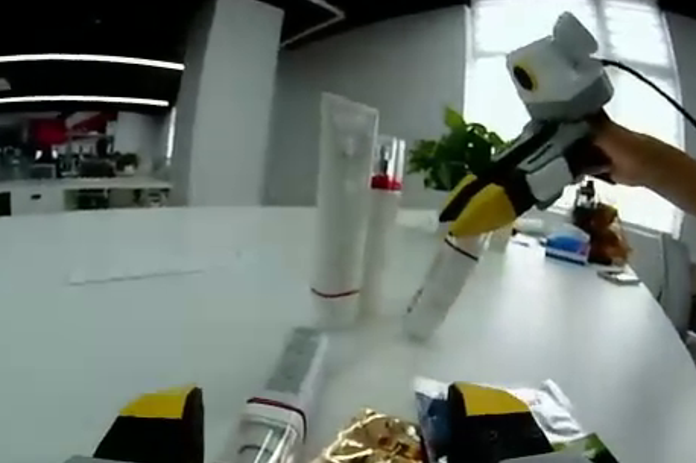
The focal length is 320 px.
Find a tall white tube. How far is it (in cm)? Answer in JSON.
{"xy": [348, 131], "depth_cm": 22.7}
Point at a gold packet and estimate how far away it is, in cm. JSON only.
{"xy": [374, 457], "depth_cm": 12.3}
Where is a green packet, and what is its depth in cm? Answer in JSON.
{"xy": [550, 409], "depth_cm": 14.5}
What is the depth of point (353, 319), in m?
0.27
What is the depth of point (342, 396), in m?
0.17
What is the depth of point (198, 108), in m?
2.42
